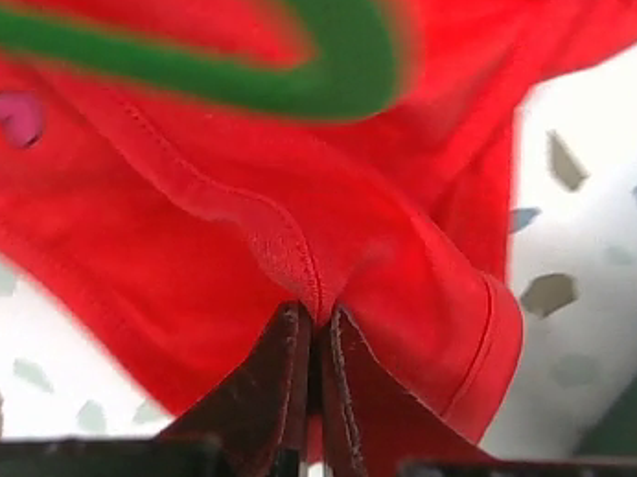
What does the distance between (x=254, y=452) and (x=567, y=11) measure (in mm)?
142

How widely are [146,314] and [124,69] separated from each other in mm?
99

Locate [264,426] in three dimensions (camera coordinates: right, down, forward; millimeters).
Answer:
(-6, 22, 85)

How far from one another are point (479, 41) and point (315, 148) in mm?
52

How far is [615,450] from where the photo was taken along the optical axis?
0.635 feet

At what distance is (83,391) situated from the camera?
0.745ft

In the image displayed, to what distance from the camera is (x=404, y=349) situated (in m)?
0.144

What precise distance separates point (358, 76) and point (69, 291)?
12.5cm

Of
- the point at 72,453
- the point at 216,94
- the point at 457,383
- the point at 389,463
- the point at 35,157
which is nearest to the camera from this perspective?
the point at 72,453

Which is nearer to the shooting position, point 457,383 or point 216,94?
point 216,94

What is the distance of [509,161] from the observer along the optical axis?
191mm

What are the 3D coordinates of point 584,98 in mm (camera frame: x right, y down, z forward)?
(73, -38, 197)

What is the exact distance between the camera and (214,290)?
18.7 centimetres

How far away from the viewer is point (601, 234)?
0.670 feet

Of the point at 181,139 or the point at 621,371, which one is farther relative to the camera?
the point at 621,371

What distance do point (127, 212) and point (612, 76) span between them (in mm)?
134

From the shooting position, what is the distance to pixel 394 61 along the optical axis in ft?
0.278

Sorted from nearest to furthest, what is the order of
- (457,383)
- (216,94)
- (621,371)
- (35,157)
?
(216,94)
(457,383)
(35,157)
(621,371)

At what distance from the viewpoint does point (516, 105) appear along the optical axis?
18.6cm

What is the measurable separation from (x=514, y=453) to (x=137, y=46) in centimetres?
17.3

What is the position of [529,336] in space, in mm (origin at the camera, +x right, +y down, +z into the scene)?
(62, 28, 211)

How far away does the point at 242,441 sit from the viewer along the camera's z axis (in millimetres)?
80

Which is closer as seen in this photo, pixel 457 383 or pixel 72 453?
pixel 72 453
